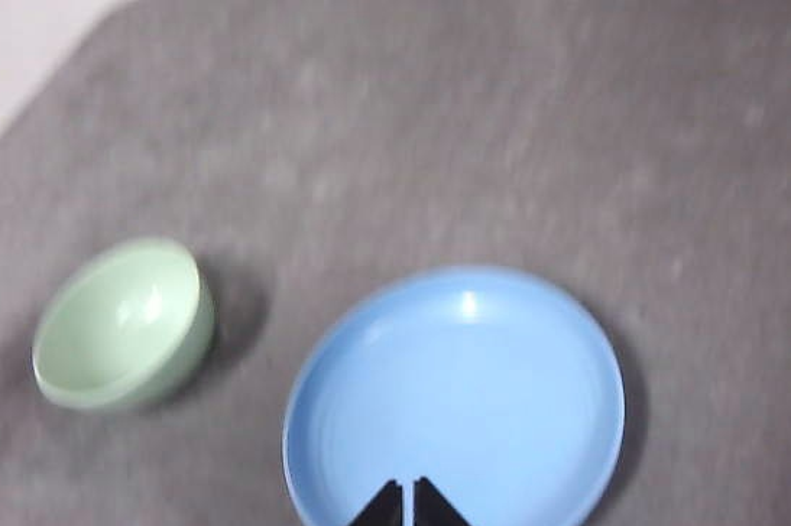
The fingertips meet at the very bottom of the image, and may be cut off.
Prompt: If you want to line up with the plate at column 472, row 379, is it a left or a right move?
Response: Confirmed: right.

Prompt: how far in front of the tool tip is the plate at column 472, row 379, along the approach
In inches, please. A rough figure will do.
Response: 10 in along the approach axis.

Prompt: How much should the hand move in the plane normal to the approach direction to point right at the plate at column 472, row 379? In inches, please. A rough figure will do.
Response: Move 2 in right and 4 in down.

